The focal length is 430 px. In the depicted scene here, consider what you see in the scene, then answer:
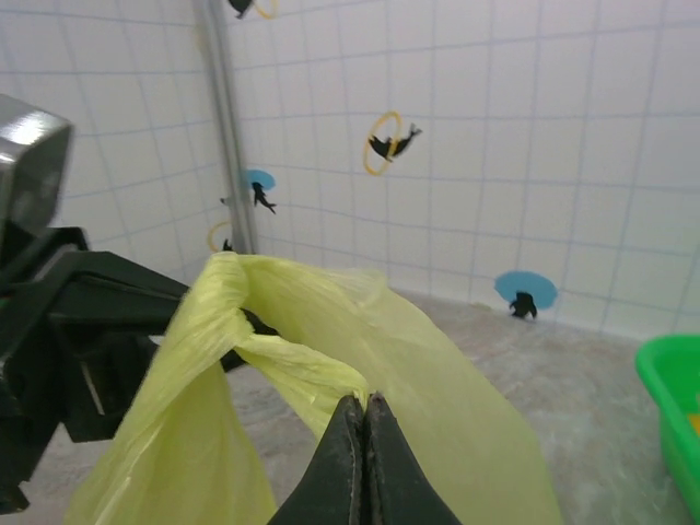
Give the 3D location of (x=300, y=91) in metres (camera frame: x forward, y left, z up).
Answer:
(0.739, 0.093, 0.297)

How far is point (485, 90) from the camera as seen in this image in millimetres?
576

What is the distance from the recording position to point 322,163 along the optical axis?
0.769 m

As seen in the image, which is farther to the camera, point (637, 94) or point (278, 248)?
point (278, 248)

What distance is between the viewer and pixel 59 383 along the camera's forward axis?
155 mm

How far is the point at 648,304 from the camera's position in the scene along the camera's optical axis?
1.829ft

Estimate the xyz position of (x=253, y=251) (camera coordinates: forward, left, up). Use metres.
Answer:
(0.938, 0.221, 0.027)

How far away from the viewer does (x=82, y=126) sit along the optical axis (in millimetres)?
633

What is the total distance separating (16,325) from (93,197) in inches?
24.40

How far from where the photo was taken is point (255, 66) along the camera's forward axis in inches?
30.31

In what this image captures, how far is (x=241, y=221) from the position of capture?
0.900 m

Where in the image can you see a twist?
[230, 287]

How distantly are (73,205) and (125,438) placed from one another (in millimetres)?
638

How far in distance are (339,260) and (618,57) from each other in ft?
1.737

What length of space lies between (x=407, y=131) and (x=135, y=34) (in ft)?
1.505

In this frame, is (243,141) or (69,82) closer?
(69,82)

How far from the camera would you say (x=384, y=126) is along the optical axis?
26.62 inches
